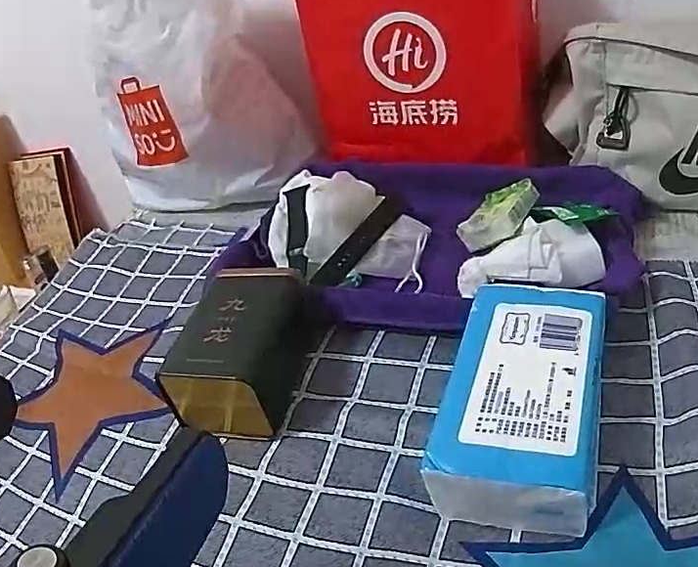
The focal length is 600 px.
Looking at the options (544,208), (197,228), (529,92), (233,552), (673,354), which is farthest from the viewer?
(197,228)

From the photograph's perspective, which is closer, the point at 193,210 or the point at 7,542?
the point at 7,542

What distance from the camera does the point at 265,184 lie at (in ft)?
2.17

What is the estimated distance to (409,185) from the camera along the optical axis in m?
0.62

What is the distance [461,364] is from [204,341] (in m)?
0.18

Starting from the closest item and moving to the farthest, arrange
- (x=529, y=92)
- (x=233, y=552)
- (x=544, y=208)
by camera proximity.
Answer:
(x=233, y=552), (x=544, y=208), (x=529, y=92)

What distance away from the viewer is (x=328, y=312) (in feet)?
1.58

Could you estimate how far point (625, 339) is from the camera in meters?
0.42

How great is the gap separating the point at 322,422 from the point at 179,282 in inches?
9.92

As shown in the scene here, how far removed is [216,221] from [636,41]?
48.0 cm

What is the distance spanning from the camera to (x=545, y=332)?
0.36m

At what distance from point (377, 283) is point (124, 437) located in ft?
0.82

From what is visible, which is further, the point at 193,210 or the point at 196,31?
the point at 193,210

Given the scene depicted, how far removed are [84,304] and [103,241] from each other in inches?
4.27

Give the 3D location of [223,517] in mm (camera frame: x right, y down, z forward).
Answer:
(-86, 149, 364)

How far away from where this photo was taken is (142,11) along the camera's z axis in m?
0.54

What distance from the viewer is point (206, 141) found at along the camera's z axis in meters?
0.61

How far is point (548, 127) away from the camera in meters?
0.57

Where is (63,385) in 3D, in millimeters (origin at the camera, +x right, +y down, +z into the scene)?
(-264, 91, 499)

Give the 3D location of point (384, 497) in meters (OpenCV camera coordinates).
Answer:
(0.018, 0.131, 0.355)

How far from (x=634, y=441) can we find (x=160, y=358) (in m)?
0.38

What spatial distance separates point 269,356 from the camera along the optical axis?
1.333 feet
